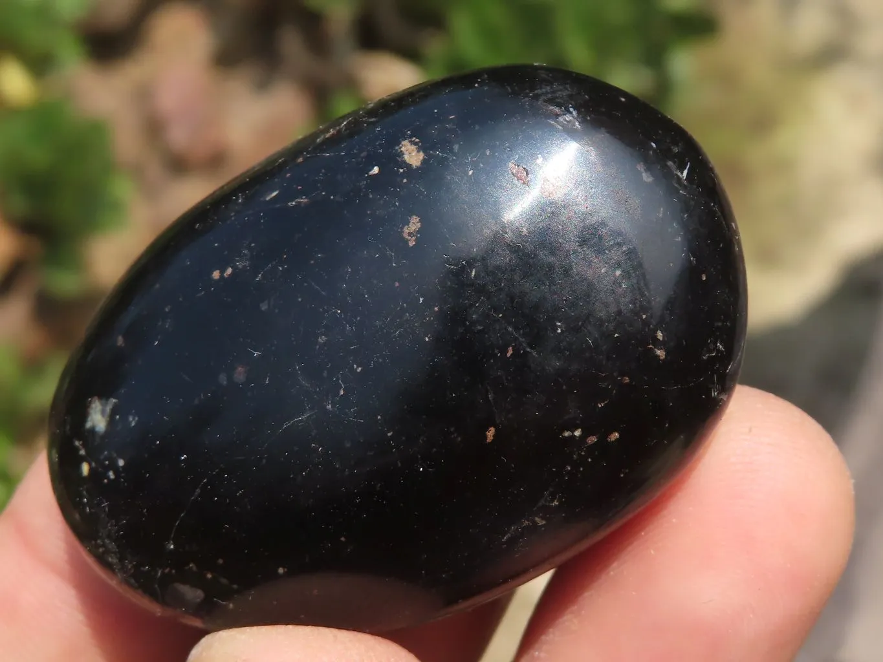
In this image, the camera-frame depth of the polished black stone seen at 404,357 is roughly 0.103 meters.
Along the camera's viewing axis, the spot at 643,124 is 0.109 meters out.
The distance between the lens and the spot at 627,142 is 0.107 meters.
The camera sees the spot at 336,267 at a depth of 0.104 meters.
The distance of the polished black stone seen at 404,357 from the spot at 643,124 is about 0.028 meters.
